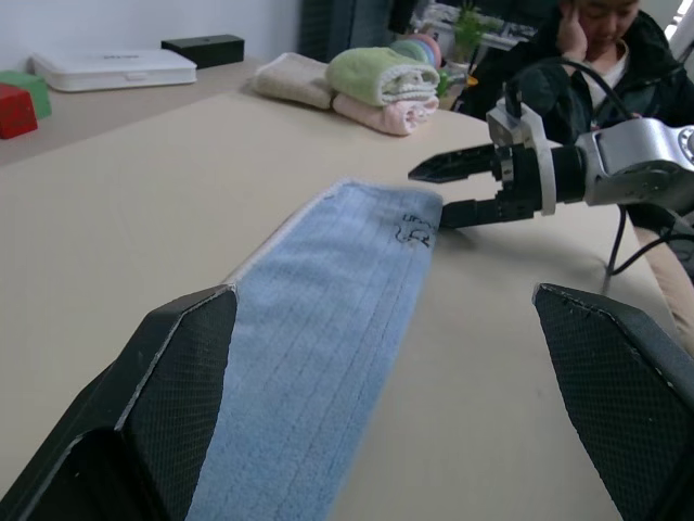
Which is farther out, the spot at pixel (279, 127) or the spot at pixel (555, 255)?
Answer: the spot at pixel (279, 127)
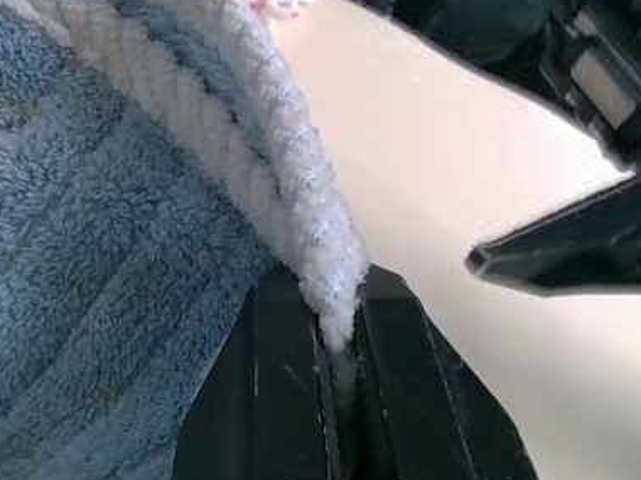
Which is farther out, the spot at pixel (32, 66) or the spot at pixel (614, 435)?
Answer: the spot at pixel (614, 435)
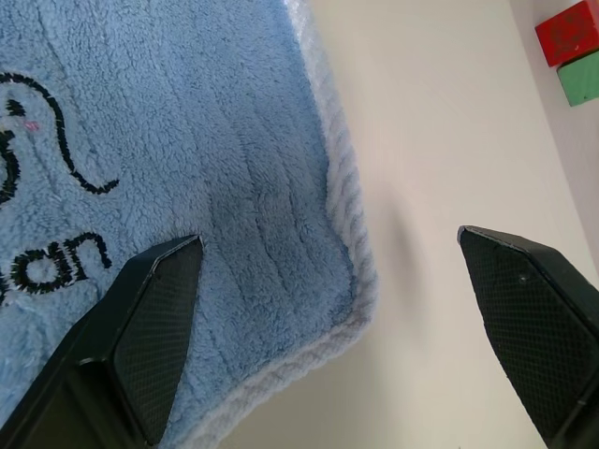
Which is farther out, the spot at pixel (565, 112) or the spot at pixel (387, 398)?
Answer: the spot at pixel (565, 112)
